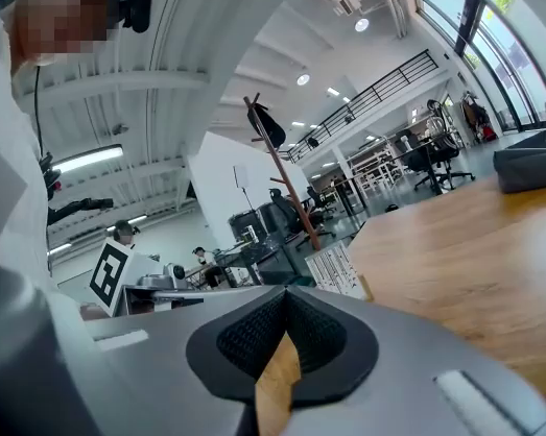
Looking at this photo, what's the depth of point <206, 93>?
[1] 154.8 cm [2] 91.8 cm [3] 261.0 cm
[1]
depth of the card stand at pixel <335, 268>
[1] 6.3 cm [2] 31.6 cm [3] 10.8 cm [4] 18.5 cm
[2]
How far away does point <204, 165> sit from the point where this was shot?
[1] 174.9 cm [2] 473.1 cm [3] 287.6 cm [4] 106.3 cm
[3]
